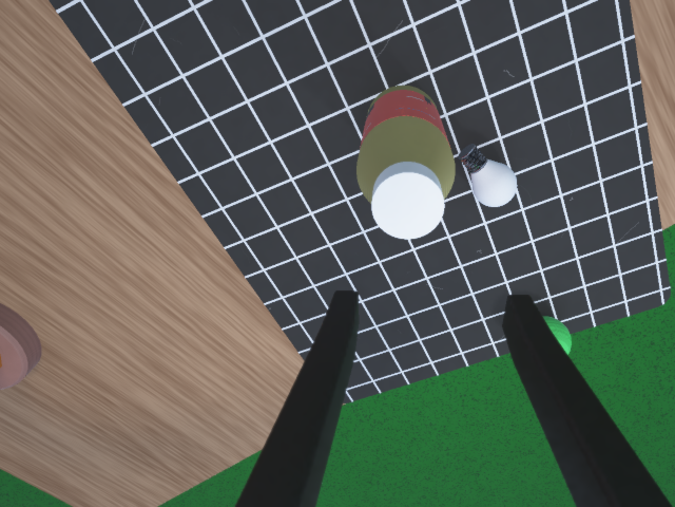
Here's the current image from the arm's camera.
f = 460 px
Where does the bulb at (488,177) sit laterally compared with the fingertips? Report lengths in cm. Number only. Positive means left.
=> -4.7
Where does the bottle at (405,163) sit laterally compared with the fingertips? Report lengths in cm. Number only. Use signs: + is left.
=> +0.8
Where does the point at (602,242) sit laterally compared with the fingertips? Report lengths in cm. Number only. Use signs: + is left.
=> -14.4
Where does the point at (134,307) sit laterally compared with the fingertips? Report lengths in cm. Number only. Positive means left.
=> +22.8
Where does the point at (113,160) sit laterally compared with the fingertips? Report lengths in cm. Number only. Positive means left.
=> +20.5
